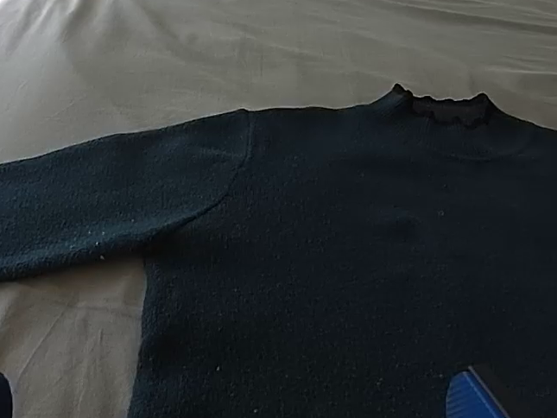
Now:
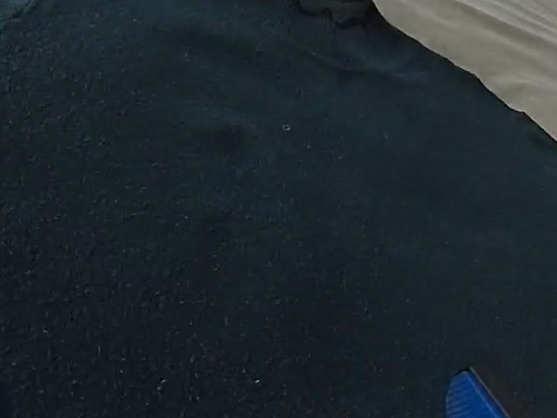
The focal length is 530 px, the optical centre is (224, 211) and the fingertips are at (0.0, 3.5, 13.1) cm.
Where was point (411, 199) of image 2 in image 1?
[539, 247]
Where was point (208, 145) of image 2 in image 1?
[389, 234]
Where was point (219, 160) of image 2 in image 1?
[398, 243]
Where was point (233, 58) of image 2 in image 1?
[395, 171]
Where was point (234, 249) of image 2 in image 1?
[416, 297]
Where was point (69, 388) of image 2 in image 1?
[322, 388]
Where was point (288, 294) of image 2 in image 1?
[456, 321]
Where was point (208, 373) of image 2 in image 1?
[408, 373]
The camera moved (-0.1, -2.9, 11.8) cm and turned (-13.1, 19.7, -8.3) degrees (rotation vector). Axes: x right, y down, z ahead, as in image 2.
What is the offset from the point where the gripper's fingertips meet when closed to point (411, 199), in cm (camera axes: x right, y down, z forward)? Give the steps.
Same point in image 1: (539, 247)
Lens distortion: too large to triangulate
Estimated depth ≈ 28.3 cm
Right of the camera ≈ 10.4 cm
Down from the camera ≈ -0.6 cm
From the fingertips = (right, down, depth) − fingertips = (10.4, -0.6, 28.3) − (0.0, 3.5, 13.1) = (10.4, -4.1, 15.2) cm
Would closing now pinch that exact spot? no
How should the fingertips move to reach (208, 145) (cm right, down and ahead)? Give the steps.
Same point in image 1: (389, 234)
Lens distortion: too large to triangulate
Estimated depth ≈ 25.0 cm
Right of the camera = (x − centre x) × depth ÷ focal length = (208 − 224) × 25.0 ÷ 530 = -0.8 cm
Down from the camera = (y − centre y) × depth ÷ focal length = (145 − 211) × 25.0 ÷ 530 = -3.1 cm
From the fingertips = (right, down, depth) − fingertips = (-0.8, -3.1, 25.0) − (0.0, 3.5, 13.1) = (-0.8, -6.6, 11.9) cm
Would closing now pinch that exact spot? no
